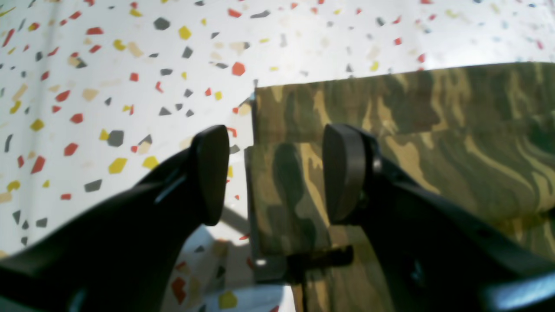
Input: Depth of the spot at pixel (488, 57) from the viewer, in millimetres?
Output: It's 205 millimetres away.
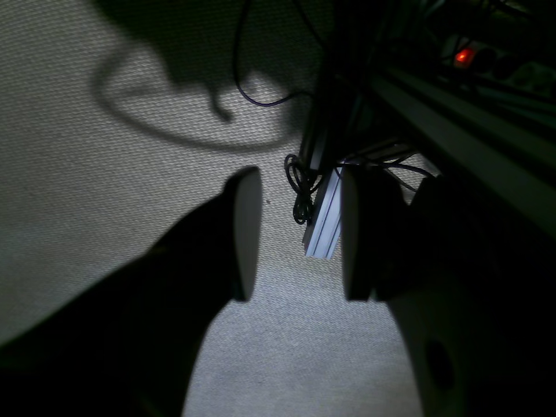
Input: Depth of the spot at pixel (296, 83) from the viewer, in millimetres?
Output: It's 578 millimetres away.
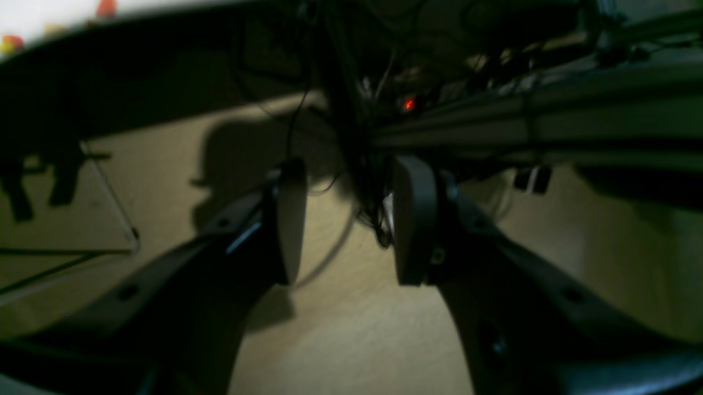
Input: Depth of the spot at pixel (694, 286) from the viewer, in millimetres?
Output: It's 1290 millimetres away.
